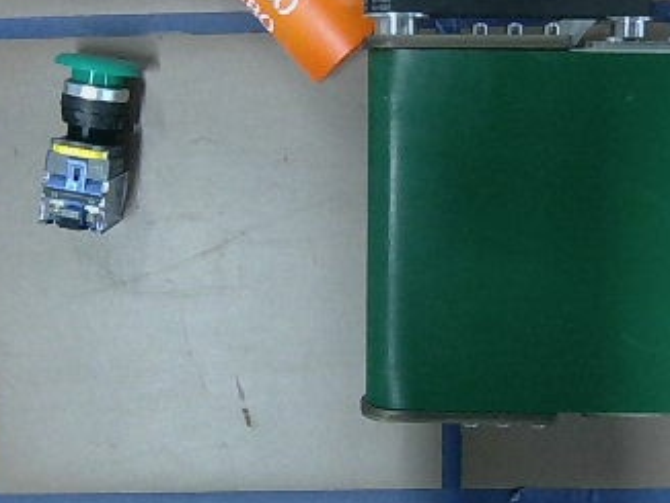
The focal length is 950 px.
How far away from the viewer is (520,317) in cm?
39.1

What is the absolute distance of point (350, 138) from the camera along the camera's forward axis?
45.4 cm

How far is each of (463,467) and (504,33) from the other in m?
0.22

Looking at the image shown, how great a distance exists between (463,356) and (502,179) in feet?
0.24

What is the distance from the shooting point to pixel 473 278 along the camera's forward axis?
0.39 m

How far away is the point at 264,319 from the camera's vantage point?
1.545 feet

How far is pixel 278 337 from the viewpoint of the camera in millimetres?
472

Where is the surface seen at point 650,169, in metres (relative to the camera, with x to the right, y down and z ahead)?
(0.126, -0.033, 0.380)

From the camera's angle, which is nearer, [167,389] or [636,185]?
[636,185]

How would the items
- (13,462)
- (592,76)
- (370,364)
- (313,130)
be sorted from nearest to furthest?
(592,76) < (370,364) < (313,130) < (13,462)

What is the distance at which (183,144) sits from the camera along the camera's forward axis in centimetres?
45.8

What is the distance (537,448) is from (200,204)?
0.21 metres

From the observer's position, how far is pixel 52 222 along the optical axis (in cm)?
43.6

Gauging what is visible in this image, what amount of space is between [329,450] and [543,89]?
214 millimetres

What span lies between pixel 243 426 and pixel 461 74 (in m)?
0.21

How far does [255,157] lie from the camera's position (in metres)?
0.46

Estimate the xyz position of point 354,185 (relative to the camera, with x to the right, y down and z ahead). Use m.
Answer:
(0.009, -0.032, 0.457)

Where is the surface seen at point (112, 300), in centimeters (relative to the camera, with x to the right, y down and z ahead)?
(-11.0, 2.4, 47.3)

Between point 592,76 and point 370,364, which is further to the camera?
point 370,364

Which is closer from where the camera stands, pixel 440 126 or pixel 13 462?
pixel 440 126

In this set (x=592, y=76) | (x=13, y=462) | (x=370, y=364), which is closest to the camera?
(x=592, y=76)

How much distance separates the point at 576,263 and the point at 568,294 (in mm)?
13

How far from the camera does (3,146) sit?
46.3 cm
